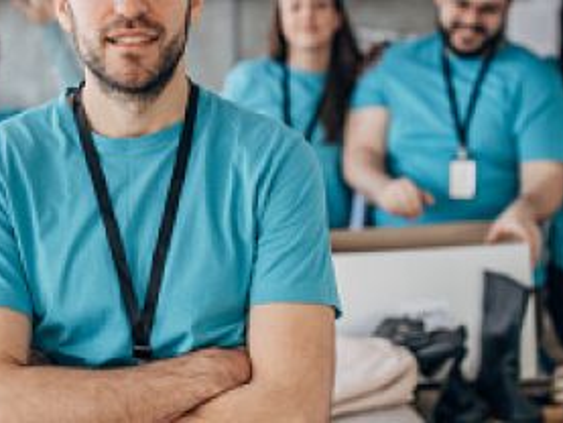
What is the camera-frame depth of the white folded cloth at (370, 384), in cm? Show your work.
Opposite edges: (359, 337), (359, 422)
Actual size across the line of sight ≈ 15.2 cm
Size in pixels = 422 - 337 = 85 px
Focal length ≈ 1340 px
Distance = focal length * actual size / size in pixels = 1340 * 15.2 / 85 = 239.6 cm
